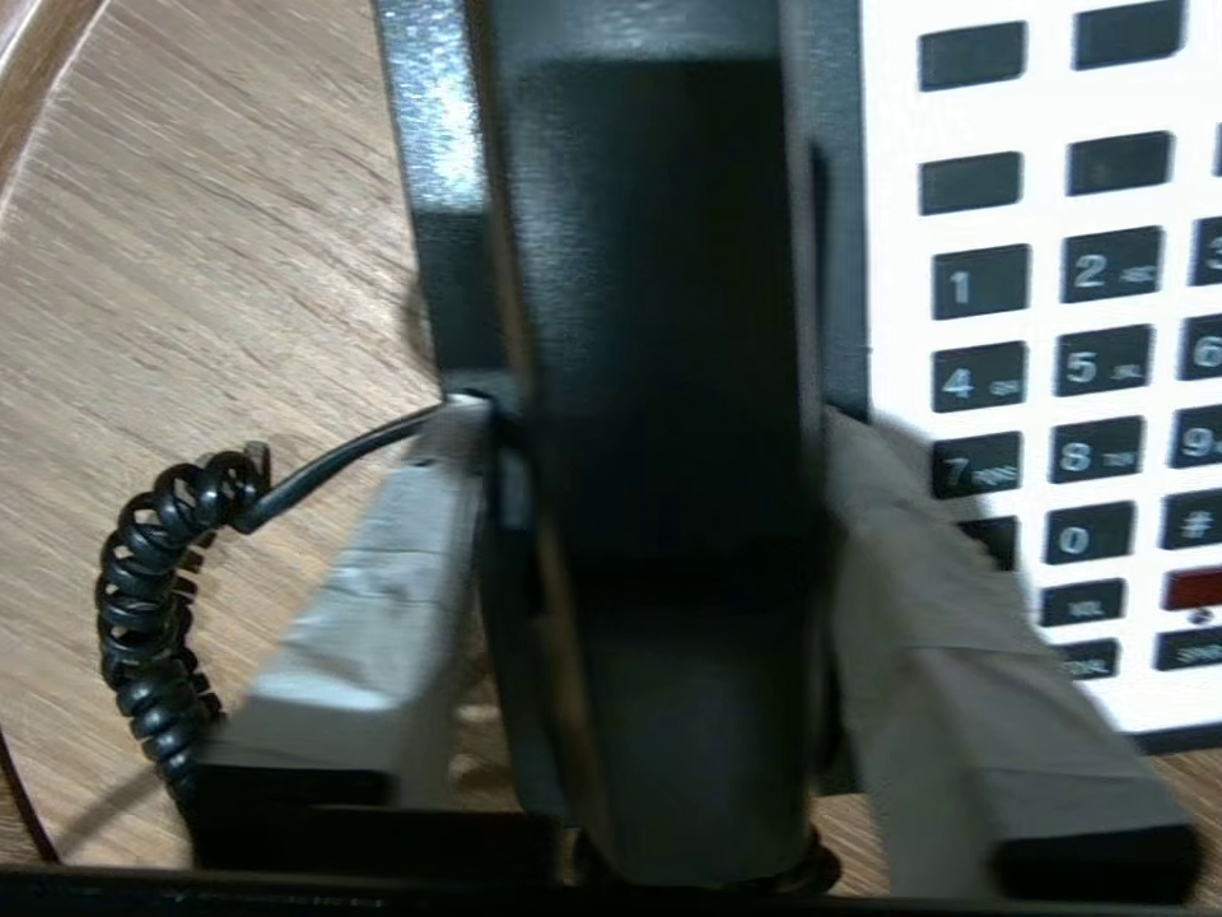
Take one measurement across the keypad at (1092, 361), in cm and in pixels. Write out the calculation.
Real span ≈ 1.4 cm
Edge pixels: (1056, 366), (1150, 355)
Span in pixels = √((1150 − 1056)² + (366 − 355)²) = 95 px
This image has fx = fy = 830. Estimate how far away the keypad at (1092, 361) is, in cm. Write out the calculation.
Depth = focal length × real span / span in pixels = 830 × 1.4 / 95 = 12.2 cm
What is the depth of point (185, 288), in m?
0.181
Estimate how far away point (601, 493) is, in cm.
11.4
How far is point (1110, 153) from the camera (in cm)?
12.1
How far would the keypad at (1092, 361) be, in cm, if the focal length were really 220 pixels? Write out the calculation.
Depth = focal length × real span / span in pixels = 220 × 1.4 / 95 = 3.2 cm
